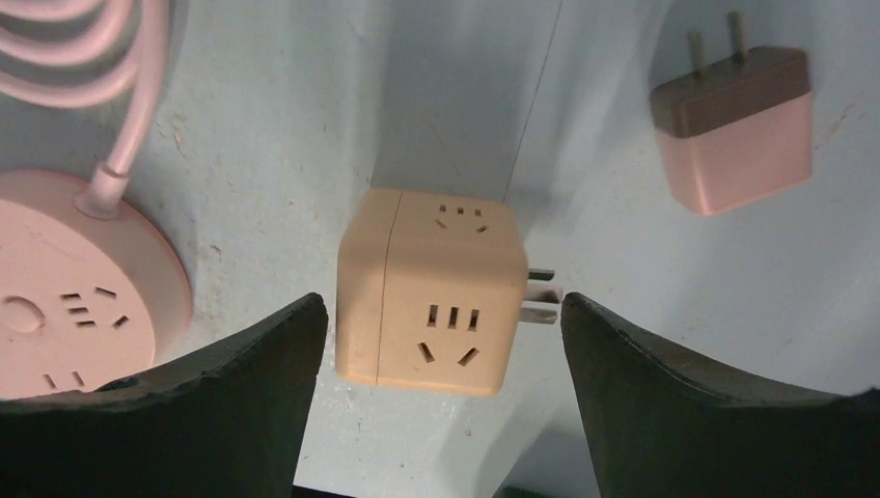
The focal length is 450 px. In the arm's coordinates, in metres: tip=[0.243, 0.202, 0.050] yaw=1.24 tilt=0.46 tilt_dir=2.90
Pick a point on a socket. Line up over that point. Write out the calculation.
Socket: pixel (432, 285)
Spot straight below the gripper: (441, 303)
Offset right in the picture ~ -0.001 m
Offset up in the picture ~ 0.015 m
Picture right, in the arm's axes = (cos(yaw), sin(yaw)) = (cos(1.24), sin(1.24)) = (0.325, 0.946)
Picture up, in the arm's axes = (-sin(yaw), cos(yaw)) = (-0.946, 0.325)
Move = offset right * picture right + offset up * picture up = -0.001 * (0.325, 0.946) + 0.015 * (-0.946, 0.325) = (-0.015, 0.004) m
New position = tip + move = (0.243, 0.202) + (-0.015, 0.004) = (0.228, 0.206) m
Length of the move = sqrt((-0.015)**2 + 0.004**2) = 0.016 m
Lined up before moving (within 0.02 m)? 0.016 < 0.02, so yes
